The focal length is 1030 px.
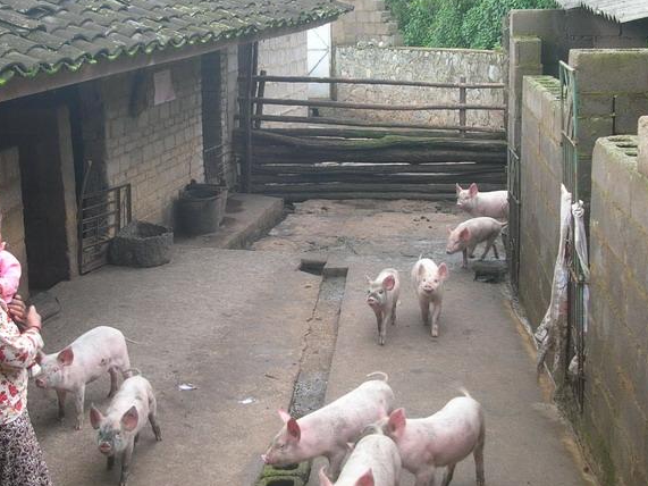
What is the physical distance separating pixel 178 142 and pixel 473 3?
13127 mm

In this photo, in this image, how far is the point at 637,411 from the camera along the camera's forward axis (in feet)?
15.7

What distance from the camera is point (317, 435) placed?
5.39 metres

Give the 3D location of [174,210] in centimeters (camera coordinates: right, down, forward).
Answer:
(-175, -38, 1197)

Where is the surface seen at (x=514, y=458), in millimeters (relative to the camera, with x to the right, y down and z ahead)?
(1091, 1231, 5944)

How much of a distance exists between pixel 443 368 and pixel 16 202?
3774 millimetres

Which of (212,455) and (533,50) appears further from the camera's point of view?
(533,50)

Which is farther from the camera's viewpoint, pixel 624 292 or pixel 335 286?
pixel 335 286

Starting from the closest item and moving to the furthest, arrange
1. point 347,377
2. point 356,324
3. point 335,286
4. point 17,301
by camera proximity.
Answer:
point 17,301
point 347,377
point 356,324
point 335,286

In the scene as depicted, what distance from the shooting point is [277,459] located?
5211mm

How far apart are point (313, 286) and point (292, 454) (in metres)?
4.72

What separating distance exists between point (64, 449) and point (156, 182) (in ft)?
19.2

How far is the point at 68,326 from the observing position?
818 centimetres

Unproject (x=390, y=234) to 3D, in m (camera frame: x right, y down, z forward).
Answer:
(0.84, -0.11, 12.94)

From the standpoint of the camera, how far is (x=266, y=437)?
623cm

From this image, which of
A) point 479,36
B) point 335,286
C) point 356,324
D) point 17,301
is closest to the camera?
point 17,301

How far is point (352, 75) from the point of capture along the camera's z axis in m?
25.4

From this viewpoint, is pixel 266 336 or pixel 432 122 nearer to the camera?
pixel 266 336

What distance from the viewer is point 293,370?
7.44 m

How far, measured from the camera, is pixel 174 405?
670 centimetres

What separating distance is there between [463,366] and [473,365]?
0.26ft

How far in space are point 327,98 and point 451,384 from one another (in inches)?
730

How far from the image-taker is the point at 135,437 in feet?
18.8
